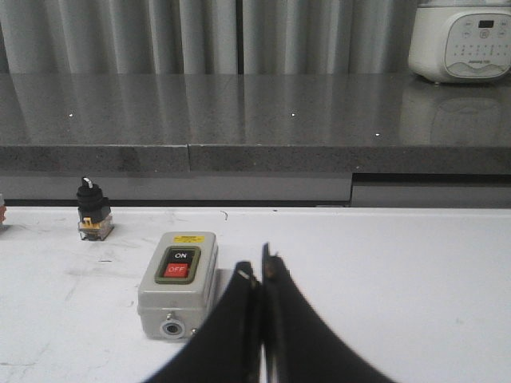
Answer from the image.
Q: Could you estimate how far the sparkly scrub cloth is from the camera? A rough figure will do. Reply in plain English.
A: I can't spot any sparkly scrub cloth.
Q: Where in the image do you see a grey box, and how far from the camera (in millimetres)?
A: column 177, row 282, 328 mm
